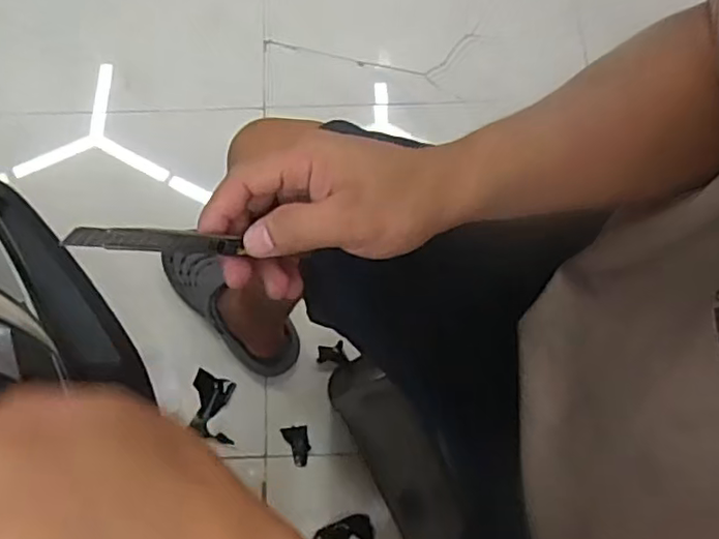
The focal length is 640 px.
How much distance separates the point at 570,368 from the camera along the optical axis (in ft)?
1.358

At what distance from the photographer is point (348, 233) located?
311 mm

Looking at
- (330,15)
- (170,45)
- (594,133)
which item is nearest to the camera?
(594,133)

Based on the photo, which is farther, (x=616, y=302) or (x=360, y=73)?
(x=360, y=73)

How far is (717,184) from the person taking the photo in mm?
291

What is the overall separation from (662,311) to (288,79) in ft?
2.962

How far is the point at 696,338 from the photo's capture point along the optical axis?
1.089 feet

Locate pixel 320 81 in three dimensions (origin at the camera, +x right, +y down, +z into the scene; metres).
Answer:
(-0.072, -0.334, 1.129)

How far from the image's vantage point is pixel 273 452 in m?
0.954

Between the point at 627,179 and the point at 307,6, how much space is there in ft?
3.291

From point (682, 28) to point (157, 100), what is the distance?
92.8 cm

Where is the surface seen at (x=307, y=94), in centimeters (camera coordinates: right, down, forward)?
(-9.4, -31.2, 113.2)

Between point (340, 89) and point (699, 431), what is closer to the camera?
point (699, 431)

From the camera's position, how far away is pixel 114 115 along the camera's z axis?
1123 millimetres

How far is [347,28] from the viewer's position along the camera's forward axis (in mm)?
1347

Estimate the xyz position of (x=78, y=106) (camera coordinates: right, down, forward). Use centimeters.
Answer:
(-53.2, -30.8, 116.8)

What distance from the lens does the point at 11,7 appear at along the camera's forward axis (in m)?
1.105

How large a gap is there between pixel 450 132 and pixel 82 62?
69.9cm

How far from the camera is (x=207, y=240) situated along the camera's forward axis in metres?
0.310

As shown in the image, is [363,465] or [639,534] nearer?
[639,534]

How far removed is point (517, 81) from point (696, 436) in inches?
37.95

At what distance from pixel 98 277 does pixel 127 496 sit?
0.865 metres

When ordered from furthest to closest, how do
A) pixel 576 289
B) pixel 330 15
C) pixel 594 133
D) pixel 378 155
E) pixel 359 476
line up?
pixel 330 15, pixel 359 476, pixel 576 289, pixel 594 133, pixel 378 155
